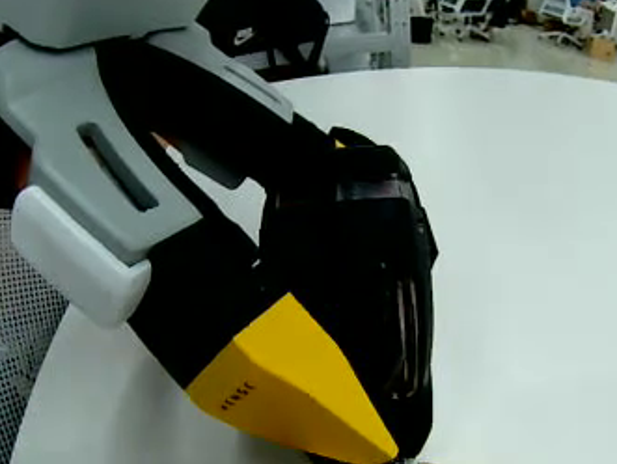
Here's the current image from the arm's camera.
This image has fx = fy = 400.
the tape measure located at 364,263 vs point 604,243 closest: The tape measure located at 364,263
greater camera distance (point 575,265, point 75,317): Point 75,317
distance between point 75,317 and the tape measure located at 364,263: 200 millimetres
